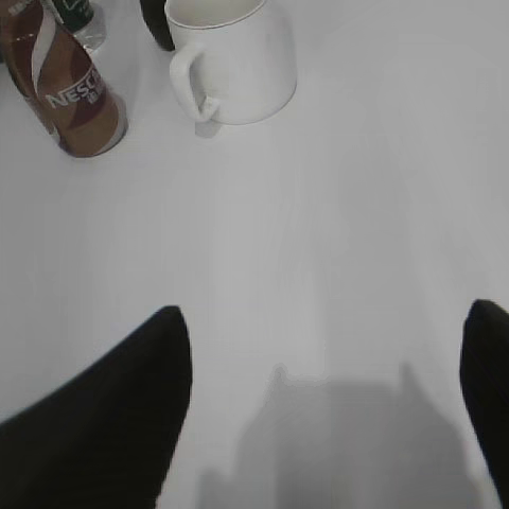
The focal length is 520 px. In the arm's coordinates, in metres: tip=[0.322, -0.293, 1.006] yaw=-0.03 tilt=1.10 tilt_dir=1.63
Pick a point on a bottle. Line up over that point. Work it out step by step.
Bottle: pixel (56, 76)
Spot straight below the gripper: (379, 502)
Offset right in the image ≈ -0.193 m
Offset up in the image ≈ 0.251 m
Image right, in the arm's axes = (cos(yaw), sin(yaw)) = (cos(-0.03), sin(-0.03)) = (1.000, -0.030)
Image up, in the arm's axes = (-sin(yaw), cos(yaw)) = (0.030, 1.000)
Move = offset right × image right + offset up × image up = -0.193 × (1.000, -0.030) + 0.251 × (0.030, 1.000) = (-0.185, 0.257) m
Target = tip + move = (0.322, -0.293) + (-0.185, 0.257) = (0.137, -0.036) m
Length of the move = √((-0.185)² + 0.257²) = 0.317 m
Lined up to begin with (within 0.02 m)? 0.317 ≥ 0.02, so no
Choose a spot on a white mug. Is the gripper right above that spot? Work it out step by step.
White mug: pixel (235, 48)
Spot straight below the gripper: (379, 502)
Offset right in the image ≈ -0.074 m
Offset up in the image ≈ 0.274 m
Image right, in the arm's axes = (cos(yaw), sin(yaw)) = (cos(-0.03), sin(-0.03)) = (1.000, -0.030)
Image up, in the arm's axes = (-sin(yaw), cos(yaw)) = (0.030, 1.000)
Move = offset right × image right + offset up × image up = -0.074 × (1.000, -0.030) + 0.274 × (0.030, 1.000) = (-0.066, 0.276) m
Target = tip + move = (0.322, -0.293) + (-0.066, 0.276) = (0.256, -0.017) m
Length of the move = √((-0.066)² + 0.276²) = 0.284 m
Lined up (within 0.02 m)? 0.284 ≥ 0.02, so no
